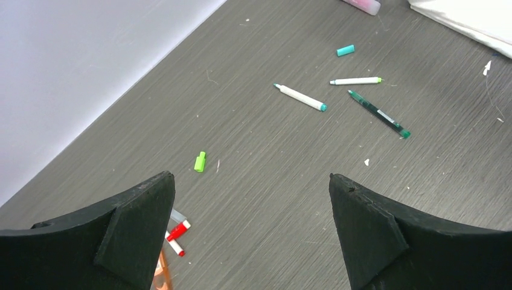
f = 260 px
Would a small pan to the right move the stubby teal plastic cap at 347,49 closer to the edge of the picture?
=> No.
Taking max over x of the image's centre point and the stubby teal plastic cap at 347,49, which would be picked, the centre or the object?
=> The object.
